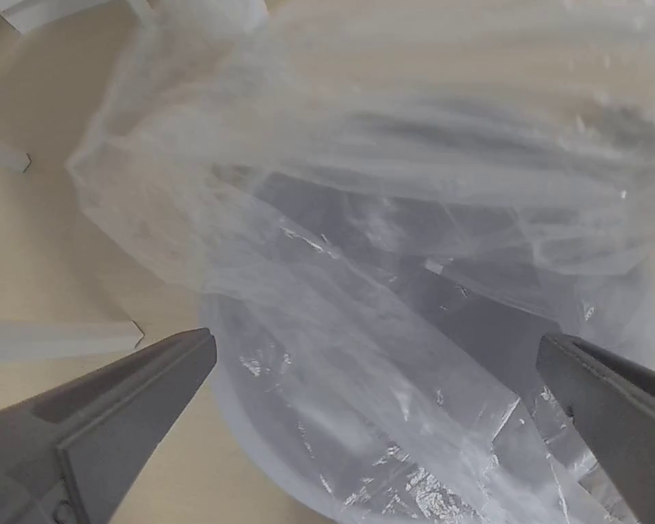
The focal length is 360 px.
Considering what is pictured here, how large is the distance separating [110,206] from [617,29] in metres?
0.83

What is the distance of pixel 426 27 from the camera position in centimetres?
41.9

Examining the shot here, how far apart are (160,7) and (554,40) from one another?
0.66 meters

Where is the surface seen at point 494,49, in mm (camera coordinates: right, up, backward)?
(235, 290, -403)

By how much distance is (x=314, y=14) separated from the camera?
0.45 metres

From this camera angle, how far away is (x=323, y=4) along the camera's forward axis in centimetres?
44.7

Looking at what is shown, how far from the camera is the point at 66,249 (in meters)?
0.47

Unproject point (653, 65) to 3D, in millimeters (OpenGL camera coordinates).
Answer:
(516, 278, -358)

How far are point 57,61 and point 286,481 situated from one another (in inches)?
29.92

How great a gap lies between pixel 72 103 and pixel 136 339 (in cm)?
40.6

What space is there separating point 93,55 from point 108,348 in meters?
0.49

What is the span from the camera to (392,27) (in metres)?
0.42

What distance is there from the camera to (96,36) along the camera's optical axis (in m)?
0.51

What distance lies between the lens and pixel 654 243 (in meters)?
0.35

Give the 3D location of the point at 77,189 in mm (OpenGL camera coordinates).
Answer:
(-377, 87, -475)

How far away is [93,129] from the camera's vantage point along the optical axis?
1.580ft

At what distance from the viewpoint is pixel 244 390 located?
0.18m
